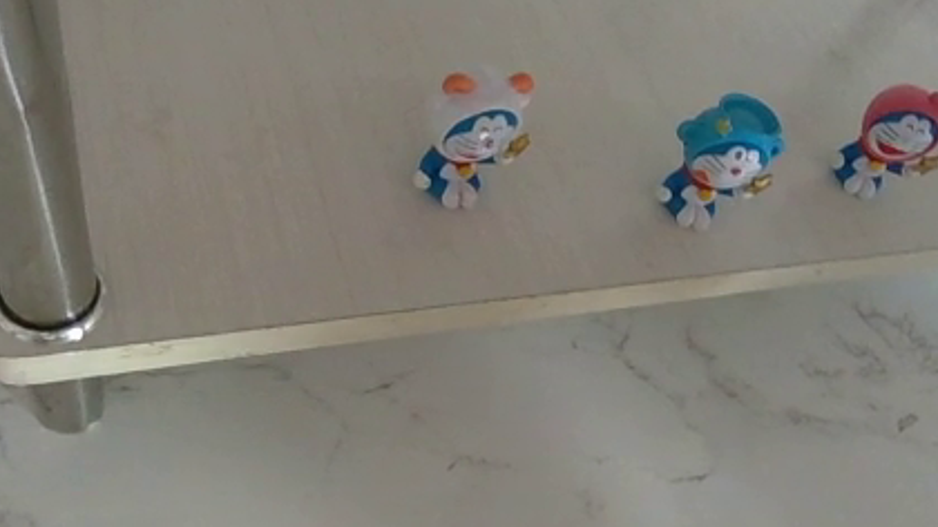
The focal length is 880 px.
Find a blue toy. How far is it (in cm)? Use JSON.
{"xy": [726, 159], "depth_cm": 29.4}
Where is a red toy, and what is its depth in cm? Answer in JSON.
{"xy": [901, 139], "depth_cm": 33.3}
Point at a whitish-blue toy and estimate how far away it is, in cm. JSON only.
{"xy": [476, 139], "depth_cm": 27.0}
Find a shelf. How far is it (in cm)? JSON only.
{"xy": [269, 103], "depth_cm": 30.1}
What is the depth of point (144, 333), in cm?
24.4
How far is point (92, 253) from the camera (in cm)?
23.2
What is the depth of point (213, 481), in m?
0.295
